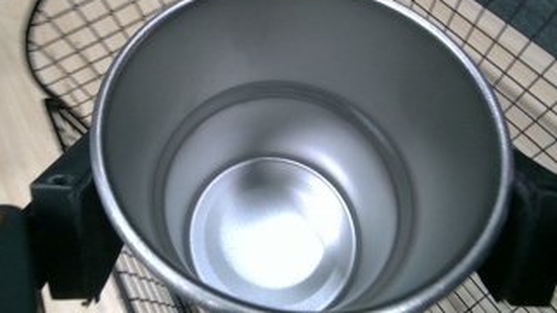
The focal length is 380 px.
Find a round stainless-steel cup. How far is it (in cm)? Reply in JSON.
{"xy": [303, 163], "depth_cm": 11.7}
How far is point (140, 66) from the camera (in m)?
0.075
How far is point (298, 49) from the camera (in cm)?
9.4
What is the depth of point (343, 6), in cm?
8.2
